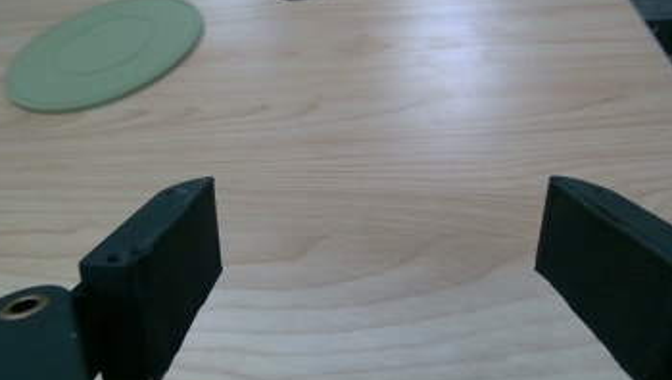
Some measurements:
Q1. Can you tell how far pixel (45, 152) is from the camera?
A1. 27.0cm

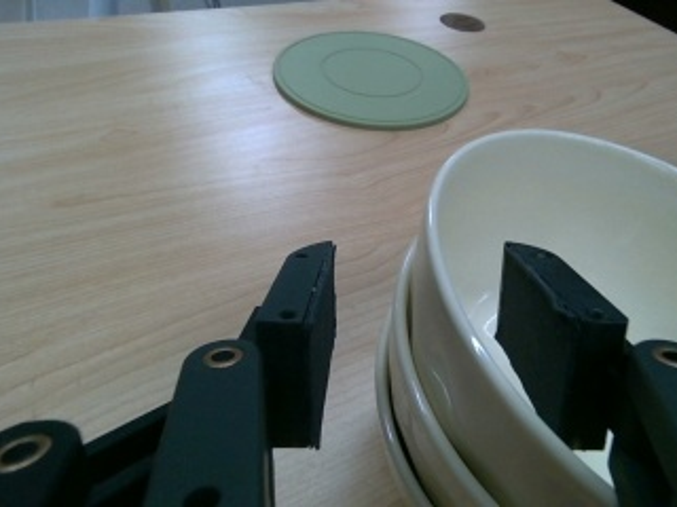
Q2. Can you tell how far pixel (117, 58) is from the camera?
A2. 37.4cm

